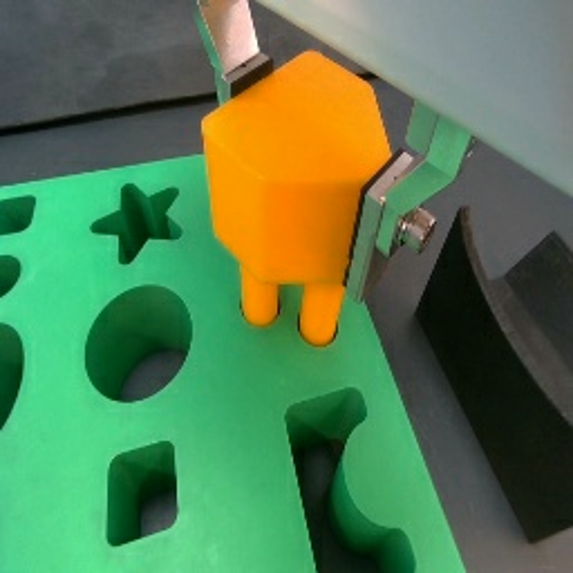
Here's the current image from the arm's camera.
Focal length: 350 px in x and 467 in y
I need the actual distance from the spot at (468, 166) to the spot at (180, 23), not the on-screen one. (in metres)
0.310 metres.
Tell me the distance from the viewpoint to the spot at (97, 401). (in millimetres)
161 millimetres.
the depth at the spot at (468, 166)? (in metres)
0.342 metres.
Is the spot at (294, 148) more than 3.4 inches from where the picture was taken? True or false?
True.
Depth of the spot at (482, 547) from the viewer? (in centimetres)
18.2 centimetres.
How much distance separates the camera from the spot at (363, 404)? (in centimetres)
16.9 centimetres.
